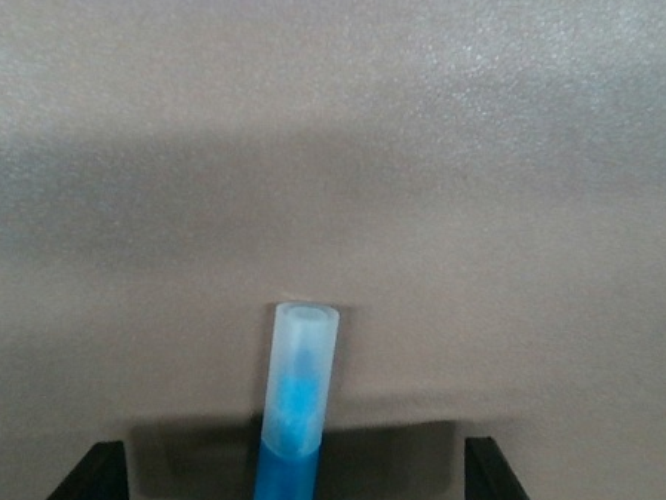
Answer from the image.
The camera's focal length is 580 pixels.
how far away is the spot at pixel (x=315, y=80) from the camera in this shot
13.3 cm.
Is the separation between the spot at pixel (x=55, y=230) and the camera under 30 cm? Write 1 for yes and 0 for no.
1
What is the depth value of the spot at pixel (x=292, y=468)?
14.3 cm.
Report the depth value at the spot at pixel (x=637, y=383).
15.3 cm.
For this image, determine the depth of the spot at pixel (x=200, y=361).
14.7 cm.
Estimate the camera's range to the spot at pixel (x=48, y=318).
14.3 cm.
